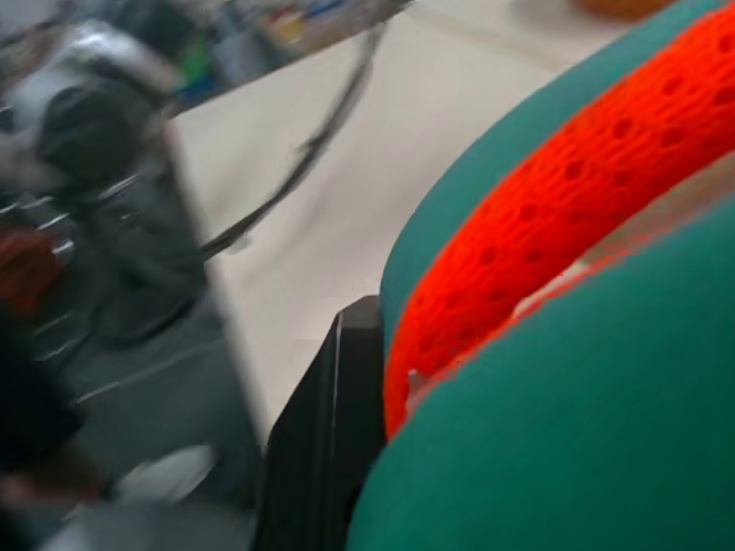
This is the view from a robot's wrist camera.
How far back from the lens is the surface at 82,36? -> From the viewpoint of this photo, the surface at 82,36 is 27.6 cm away.
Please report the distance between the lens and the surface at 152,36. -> The distance between the lens and the surface at 152,36 is 28.4 cm.
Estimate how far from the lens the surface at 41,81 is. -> The surface at 41,81 appears at a camera distance of 28.1 cm.
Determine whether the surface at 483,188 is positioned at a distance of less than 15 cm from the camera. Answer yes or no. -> yes
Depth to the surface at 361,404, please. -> The z-distance from the camera to the surface at 361,404 is 6.5 cm.
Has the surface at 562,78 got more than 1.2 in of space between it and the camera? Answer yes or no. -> yes
